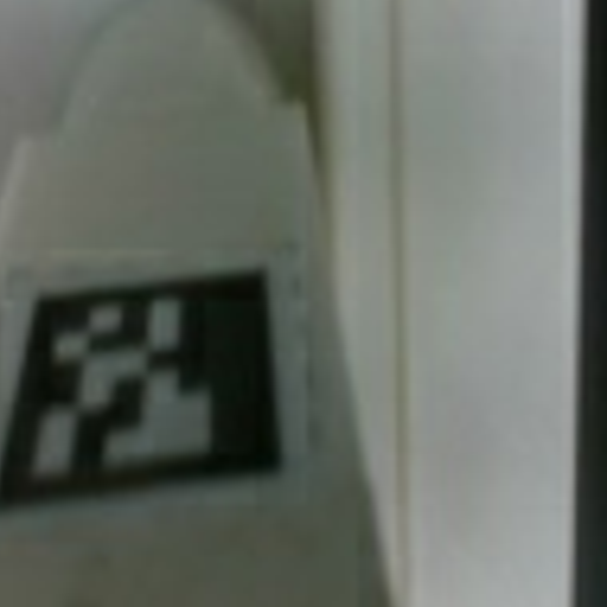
<question>distance from camera to the spot at (x=35, y=169)? Use mm.</question>
<answer>89</answer>
<question>Where along the depth axis is the spot at (x=431, y=539), counting from the camera? Use mm.</question>
<answer>126</answer>
<question>The spot at (x=182, y=182) and the spot at (x=361, y=124): which of them is farther from the lens?</question>
<answer>spot at (x=361, y=124)</answer>
<question>What distance separates the spot at (x=361, y=124) from the spot at (x=437, y=367)? Use mm.</question>
<answer>20</answer>
<question>How much distance separates the camera from the spot at (x=437, y=367)? Use mm.</question>
<answer>120</answer>
<question>Camera-to-spot at (x=501, y=431) range? Use mm.</question>
<answer>123</answer>
<question>I'd like the distance from the camera to the spot at (x=469, y=309). Use mm.</question>
<answer>119</answer>
